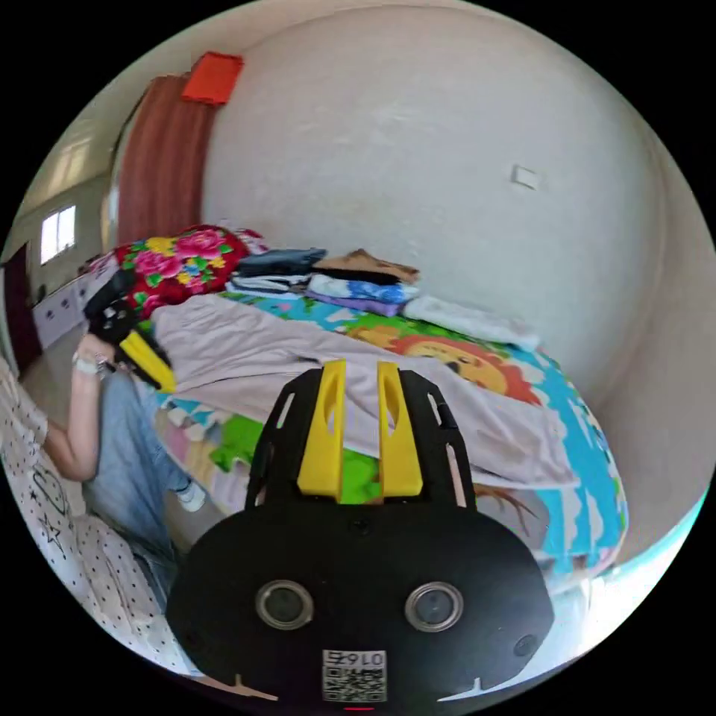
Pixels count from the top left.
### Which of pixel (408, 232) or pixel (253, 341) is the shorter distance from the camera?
pixel (253, 341)

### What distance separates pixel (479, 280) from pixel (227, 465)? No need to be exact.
1.37m

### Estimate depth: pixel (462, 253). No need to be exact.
1.02m

